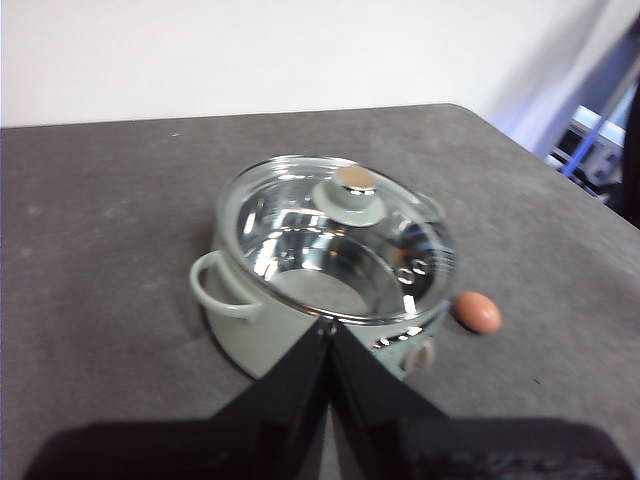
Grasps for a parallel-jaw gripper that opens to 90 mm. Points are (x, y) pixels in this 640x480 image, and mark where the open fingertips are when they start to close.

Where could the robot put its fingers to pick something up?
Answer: [[449, 294], [497, 345]]

